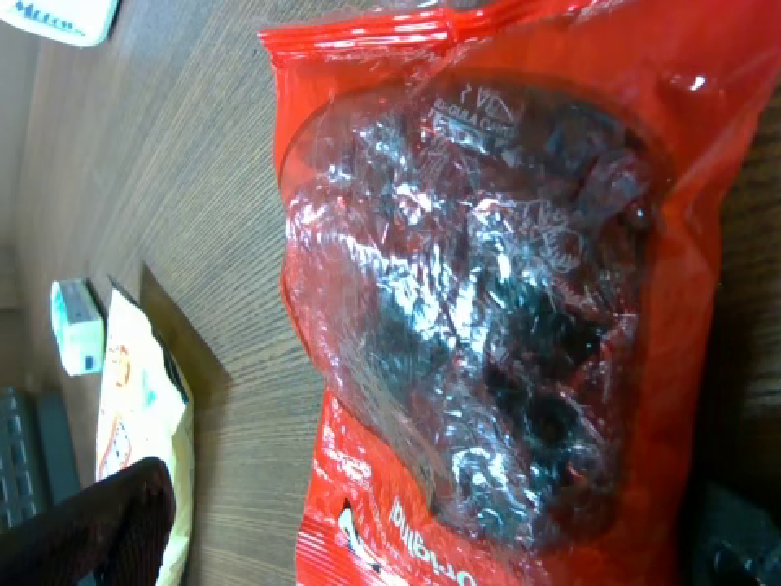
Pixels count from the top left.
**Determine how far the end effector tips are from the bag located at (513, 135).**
Around 62 mm, I'd say.

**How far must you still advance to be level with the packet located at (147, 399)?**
164 mm along the approach axis.

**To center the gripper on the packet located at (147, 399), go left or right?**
Left, judging by the image.

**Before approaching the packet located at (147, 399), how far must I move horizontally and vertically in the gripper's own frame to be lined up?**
It's 154 mm to the left and 102 mm down.

